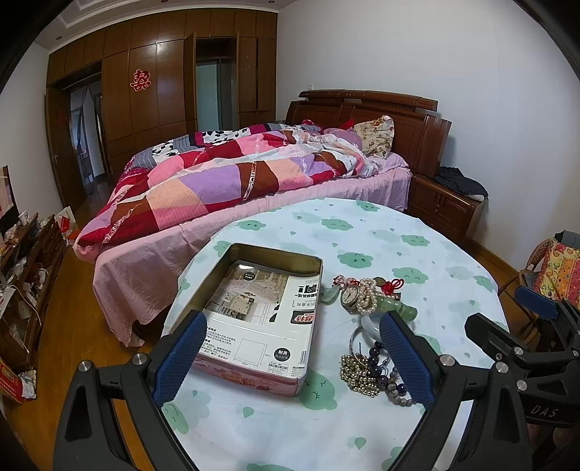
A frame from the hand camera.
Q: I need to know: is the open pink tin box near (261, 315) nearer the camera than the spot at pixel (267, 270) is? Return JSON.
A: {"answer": true}
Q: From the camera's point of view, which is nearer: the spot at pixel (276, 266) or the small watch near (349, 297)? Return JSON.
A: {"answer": "small watch near (349, 297)"}
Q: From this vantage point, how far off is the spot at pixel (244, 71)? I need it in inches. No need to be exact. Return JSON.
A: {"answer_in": 94}
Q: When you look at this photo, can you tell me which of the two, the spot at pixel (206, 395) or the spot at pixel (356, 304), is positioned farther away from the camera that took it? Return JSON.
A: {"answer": "spot at pixel (356, 304)"}
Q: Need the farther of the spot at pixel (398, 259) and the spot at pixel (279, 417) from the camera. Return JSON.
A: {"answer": "spot at pixel (398, 259)"}
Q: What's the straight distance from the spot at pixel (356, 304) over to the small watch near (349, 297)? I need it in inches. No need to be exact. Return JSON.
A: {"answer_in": 1}
